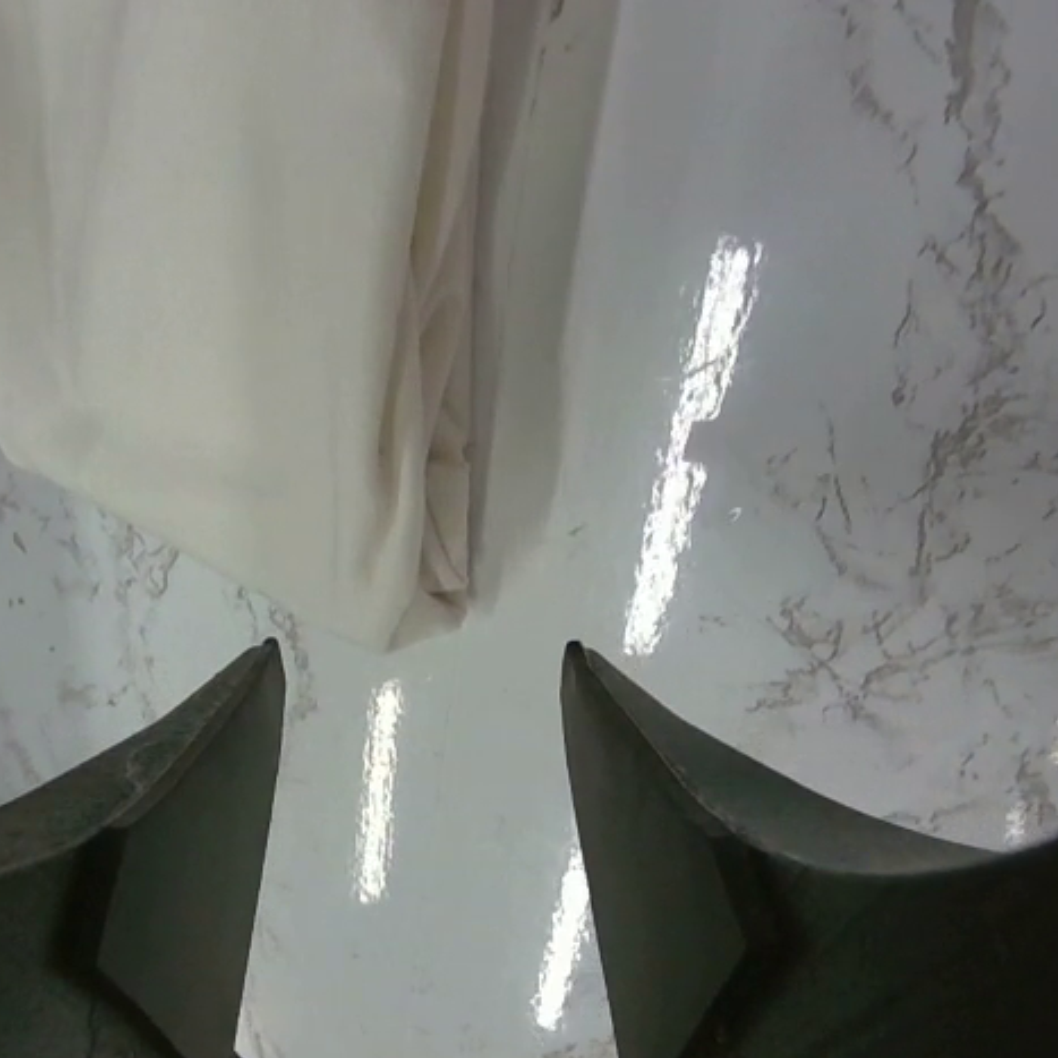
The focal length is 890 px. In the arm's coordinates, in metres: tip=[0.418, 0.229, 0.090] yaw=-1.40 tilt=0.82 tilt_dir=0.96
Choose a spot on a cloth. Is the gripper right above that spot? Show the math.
Cloth: at (220, 193)
Where the gripper would land: (622, 549)
Offset right in the image ≈ -0.076 m
Offset up in the image ≈ 0.079 m
Image right, in the arm's axes = (cos(yaw), sin(yaw)) = (cos(-1.40), sin(-1.40)) = (0.170, -0.985)
Image up, in the arm's axes = (-sin(yaw), cos(yaw)) = (0.985, 0.170)
Move = offset right × image right + offset up × image up = -0.076 × (0.170, -0.985) + 0.079 × (0.985, 0.170) = (0.065, 0.088) m
Target = tip + move = (0.418, 0.229) + (0.065, 0.088) = (0.483, 0.317) m
Length of the move = √(0.065² + 0.088²) = 0.109 m
Lined up (within 0.02 m)? 0.109 ≥ 0.02, so no
